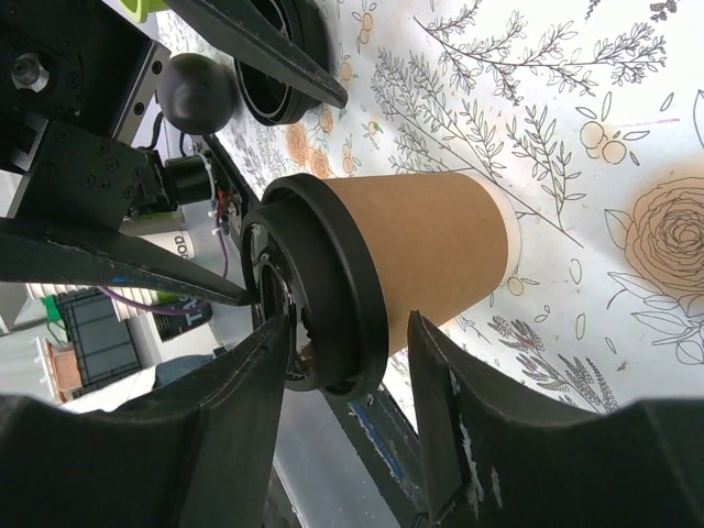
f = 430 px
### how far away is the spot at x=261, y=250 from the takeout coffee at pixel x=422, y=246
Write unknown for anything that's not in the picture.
2.4 inches

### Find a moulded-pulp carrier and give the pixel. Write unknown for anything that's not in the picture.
unknown

